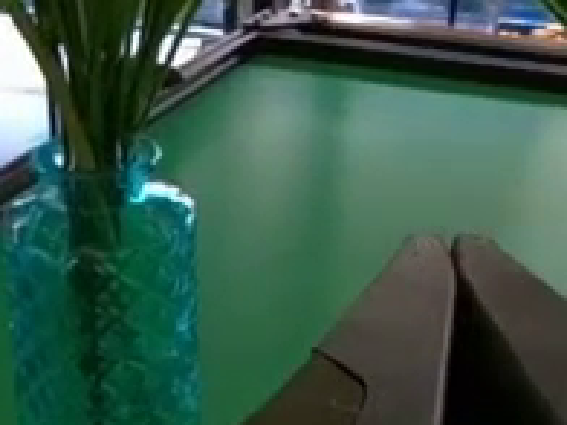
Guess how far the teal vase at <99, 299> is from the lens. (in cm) 28.2cm
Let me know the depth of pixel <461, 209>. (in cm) 57.7cm
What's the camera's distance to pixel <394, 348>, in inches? 3.0in
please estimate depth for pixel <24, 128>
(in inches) 122.6in
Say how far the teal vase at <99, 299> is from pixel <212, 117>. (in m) 0.444m
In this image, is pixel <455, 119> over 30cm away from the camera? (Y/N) Y
